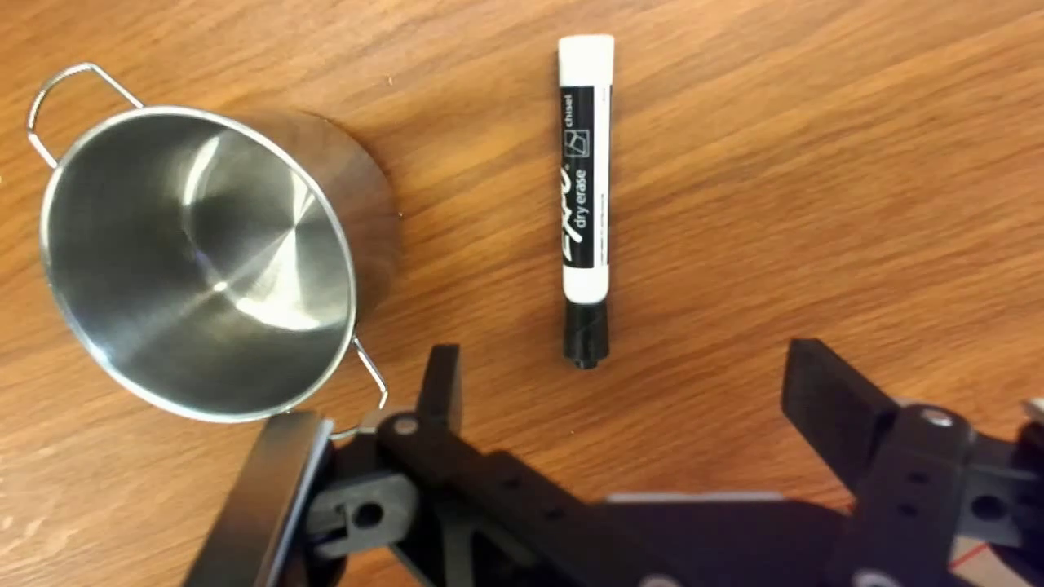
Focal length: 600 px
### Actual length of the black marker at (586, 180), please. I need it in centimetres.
Around 12.9 cm.

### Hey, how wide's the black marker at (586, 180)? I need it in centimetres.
Around 1.8 cm.

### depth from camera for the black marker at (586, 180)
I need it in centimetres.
Around 22.1 cm.

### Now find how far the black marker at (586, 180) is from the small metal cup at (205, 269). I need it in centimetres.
Around 16.0 cm.

